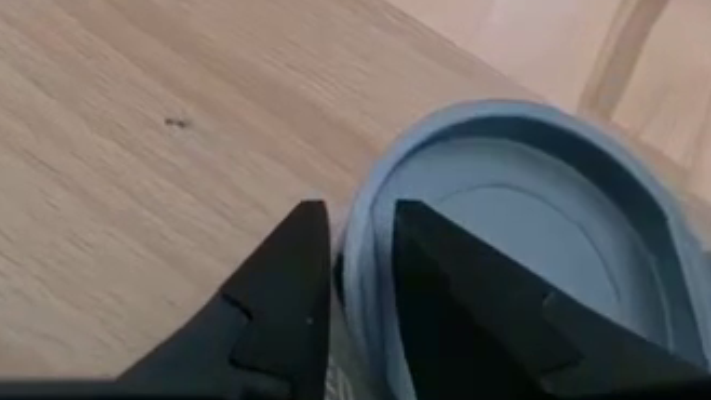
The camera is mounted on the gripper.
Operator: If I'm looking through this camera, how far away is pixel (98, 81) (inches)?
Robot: 6.3 inches or so.
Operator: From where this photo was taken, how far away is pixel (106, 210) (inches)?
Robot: The depth is 5.9 inches.
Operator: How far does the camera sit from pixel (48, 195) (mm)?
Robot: 148 millimetres.
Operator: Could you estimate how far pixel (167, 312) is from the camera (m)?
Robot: 0.148 metres.
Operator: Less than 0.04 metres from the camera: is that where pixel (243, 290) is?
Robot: Nope
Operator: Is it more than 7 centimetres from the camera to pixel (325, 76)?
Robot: Yep
